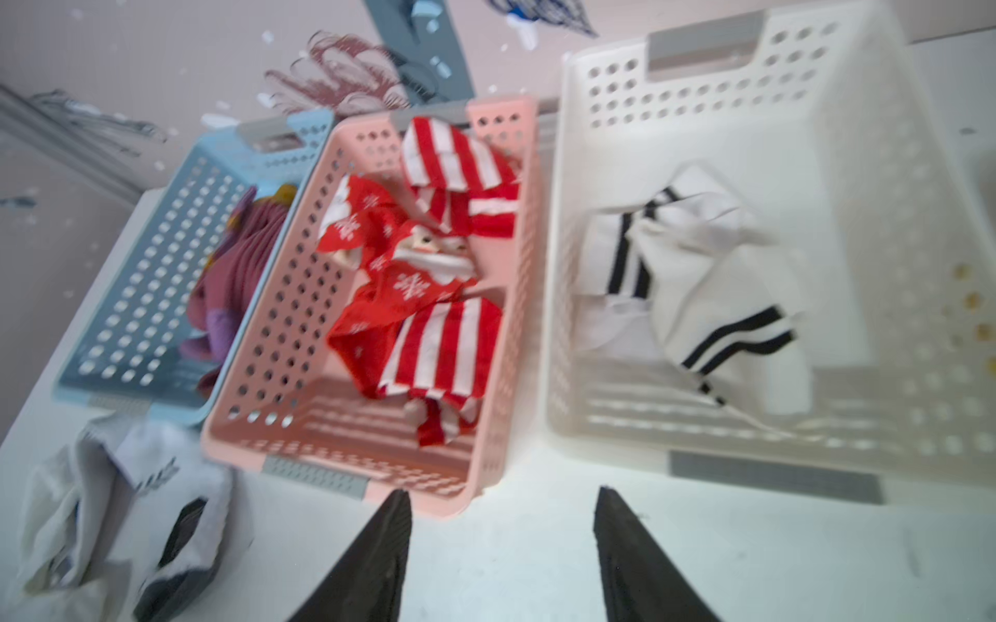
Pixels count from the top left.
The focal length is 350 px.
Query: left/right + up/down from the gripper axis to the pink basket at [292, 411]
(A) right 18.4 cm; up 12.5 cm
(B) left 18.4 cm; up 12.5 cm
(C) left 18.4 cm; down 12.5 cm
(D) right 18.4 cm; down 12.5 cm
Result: (C)
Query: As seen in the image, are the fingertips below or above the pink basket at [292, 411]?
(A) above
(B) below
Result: (B)
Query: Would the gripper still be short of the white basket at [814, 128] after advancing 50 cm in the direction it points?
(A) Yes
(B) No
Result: (B)
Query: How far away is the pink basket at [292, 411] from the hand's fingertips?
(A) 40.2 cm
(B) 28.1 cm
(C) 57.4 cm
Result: (B)
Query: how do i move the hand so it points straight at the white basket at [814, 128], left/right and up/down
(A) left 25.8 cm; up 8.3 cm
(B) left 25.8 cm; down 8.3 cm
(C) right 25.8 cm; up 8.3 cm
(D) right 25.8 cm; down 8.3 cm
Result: (C)
